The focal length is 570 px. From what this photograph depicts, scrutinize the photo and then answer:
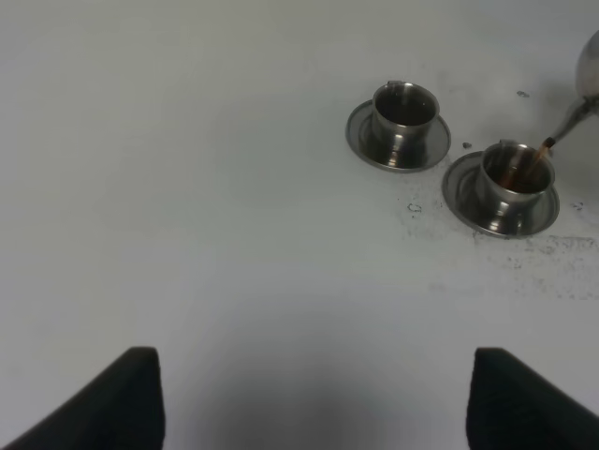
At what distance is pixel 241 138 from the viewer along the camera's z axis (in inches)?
20.04

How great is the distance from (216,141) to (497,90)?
289 mm

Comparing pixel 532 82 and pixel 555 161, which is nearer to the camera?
pixel 555 161

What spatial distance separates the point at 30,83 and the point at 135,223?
204mm

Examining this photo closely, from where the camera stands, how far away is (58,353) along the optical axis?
0.371m

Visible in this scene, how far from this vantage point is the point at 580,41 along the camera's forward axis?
0.641 meters

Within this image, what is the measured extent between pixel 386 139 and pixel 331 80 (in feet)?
0.376

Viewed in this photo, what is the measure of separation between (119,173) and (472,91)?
350mm

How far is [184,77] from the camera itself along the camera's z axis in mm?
555

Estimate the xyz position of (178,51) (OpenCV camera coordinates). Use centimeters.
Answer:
(-12.8, -18.0, 58.1)

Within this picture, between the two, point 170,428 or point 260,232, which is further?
point 260,232

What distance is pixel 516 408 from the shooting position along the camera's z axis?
0.330 ft

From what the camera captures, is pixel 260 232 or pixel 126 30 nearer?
pixel 260 232

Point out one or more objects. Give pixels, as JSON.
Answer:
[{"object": "thin spout", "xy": [573, 116]}]

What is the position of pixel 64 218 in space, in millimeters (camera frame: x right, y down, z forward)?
(-185, -8, 439)

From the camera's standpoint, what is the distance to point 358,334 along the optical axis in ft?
1.294

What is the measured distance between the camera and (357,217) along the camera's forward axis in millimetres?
461

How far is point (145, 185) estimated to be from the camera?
0.466m
